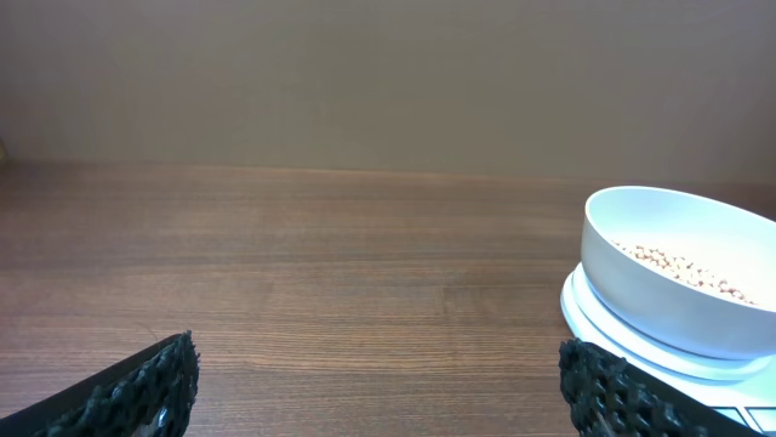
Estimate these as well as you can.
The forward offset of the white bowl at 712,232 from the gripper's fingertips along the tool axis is 23.8 cm.
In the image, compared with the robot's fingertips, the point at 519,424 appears lower.
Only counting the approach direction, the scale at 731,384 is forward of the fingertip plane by 12.3 cm.
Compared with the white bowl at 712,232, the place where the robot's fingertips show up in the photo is lower.
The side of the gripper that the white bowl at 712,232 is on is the right.
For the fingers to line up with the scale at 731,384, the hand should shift 23.9 cm to the right.
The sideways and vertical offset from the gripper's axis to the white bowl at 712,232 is 29.0 cm to the right and 9.2 cm down.
